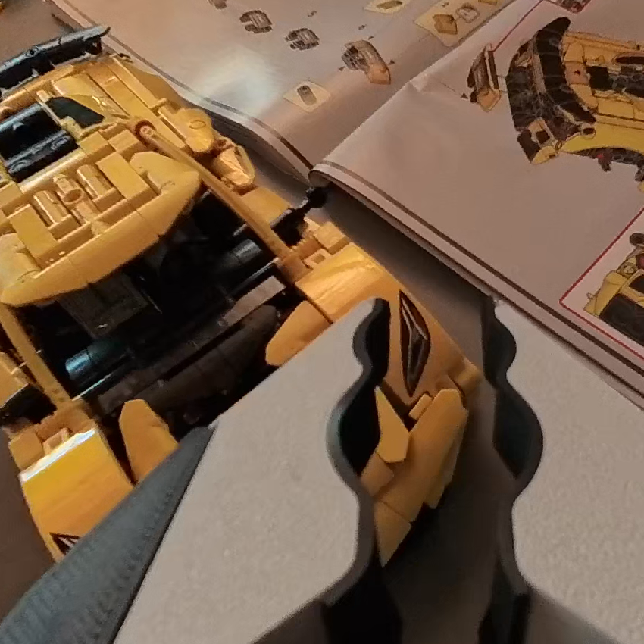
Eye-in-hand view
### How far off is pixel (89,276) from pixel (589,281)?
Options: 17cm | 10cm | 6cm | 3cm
17cm

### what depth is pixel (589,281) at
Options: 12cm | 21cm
21cm

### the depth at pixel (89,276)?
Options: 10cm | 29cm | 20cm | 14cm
20cm

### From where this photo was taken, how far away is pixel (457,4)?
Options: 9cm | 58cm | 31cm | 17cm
31cm

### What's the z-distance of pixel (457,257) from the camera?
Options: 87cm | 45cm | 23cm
23cm

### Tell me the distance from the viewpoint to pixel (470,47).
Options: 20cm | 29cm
29cm

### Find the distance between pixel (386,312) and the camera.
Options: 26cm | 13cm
13cm

